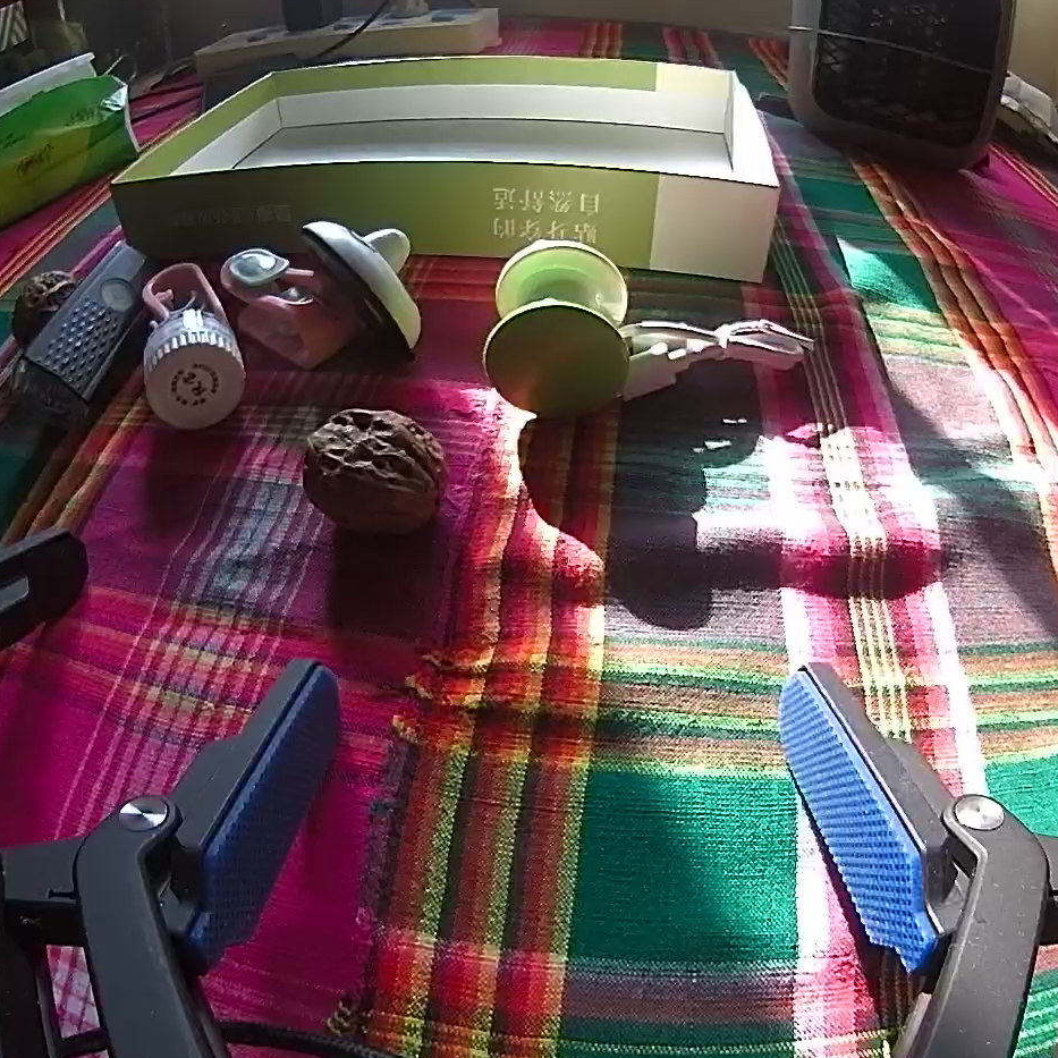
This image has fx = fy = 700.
Input: To slide the brown walnut near column 373, row 468 until it touches the black remote near column 64, row 371, which way, right or left, must the brown walnut near column 373, row 468 be pushed as seen in the image?
Output: left
Input: Putting the brown walnut near column 373, row 468 and the black remote near column 64, row 371 in a lunchbox without changing their sideways order in the image, on which side does the black remote near column 64, row 371 end up: left or right?
Output: left
